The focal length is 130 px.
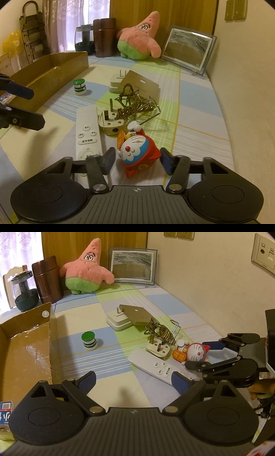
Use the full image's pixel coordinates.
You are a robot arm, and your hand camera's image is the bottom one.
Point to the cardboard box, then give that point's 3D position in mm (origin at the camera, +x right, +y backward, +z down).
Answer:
[26,352], at (-289, -251, 30)

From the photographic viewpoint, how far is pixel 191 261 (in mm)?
350

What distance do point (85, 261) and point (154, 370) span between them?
458 mm

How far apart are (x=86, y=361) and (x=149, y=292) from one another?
38.9 cm

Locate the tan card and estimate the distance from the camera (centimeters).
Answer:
(135, 314), 33.3 centimeters

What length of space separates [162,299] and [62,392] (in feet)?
1.511

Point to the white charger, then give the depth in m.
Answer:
(118,320), 0.312 m

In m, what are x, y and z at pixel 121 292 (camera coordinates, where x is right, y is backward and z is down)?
(-0.051, -0.495, -0.201)

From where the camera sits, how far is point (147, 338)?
0.311m

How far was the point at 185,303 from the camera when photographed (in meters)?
0.449

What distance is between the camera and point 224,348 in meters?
0.294

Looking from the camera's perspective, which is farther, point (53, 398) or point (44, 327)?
point (44, 327)

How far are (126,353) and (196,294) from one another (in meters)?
0.318

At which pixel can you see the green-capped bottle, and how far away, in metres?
[89, 341], 0.259 metres

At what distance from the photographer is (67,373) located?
0.754ft

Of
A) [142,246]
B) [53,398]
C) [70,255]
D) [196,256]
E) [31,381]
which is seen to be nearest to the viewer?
[53,398]

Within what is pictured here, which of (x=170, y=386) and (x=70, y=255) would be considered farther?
(x=70, y=255)

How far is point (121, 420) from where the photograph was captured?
0.052 m

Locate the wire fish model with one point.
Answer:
(161, 333)

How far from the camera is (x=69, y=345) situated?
0.283 meters

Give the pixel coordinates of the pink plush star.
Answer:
[85, 269]

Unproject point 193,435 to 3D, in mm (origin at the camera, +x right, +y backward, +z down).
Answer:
(26, -40, 41)

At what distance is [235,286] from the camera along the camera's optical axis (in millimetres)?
240
